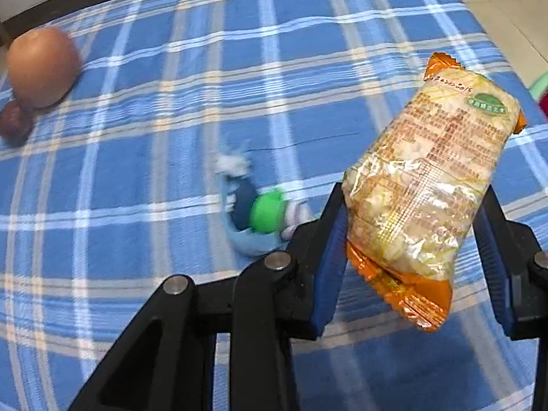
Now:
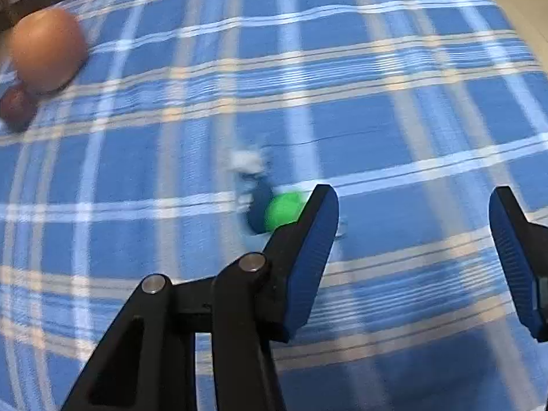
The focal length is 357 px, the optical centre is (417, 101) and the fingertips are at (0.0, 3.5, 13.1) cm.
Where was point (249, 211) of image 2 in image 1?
[233, 210]
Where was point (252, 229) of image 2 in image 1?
[236, 227]
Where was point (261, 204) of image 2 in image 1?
[246, 204]
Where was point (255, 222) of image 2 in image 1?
[239, 220]
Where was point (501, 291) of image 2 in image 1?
[475, 279]
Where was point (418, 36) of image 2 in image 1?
[392, 43]
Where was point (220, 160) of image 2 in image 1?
[207, 165]
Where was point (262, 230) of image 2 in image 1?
[244, 227]
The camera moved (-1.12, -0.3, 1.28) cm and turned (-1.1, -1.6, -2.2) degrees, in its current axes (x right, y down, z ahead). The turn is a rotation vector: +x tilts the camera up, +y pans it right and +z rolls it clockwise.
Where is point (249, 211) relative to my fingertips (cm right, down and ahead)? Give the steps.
In image 1: (233, 210)
Lens distortion: too large to triangulate
Depth by eye ≈ 14.7 cm
Right of the camera ≈ -7.8 cm
Down from the camera ≈ 5.1 cm
Offset = (right, down, depth) − fingertips = (-7.8, 5.1, 14.7) − (0.0, 3.5, 13.1) = (-7.8, 1.6, 1.6) cm
If I closed now, would that point be between the fingertips? no
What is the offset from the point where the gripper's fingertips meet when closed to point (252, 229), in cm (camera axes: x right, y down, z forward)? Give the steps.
In image 1: (236, 227)
Lens distortion: too large to triangulate
Depth by eye ≈ 14.5 cm
Right of the camera ≈ -7.7 cm
Down from the camera ≈ 5.9 cm
Offset = (right, down, depth) − fingertips = (-7.7, 5.9, 14.5) − (0.0, 3.5, 13.1) = (-7.7, 2.4, 1.4) cm
If I closed now, would that point be between the fingertips? no
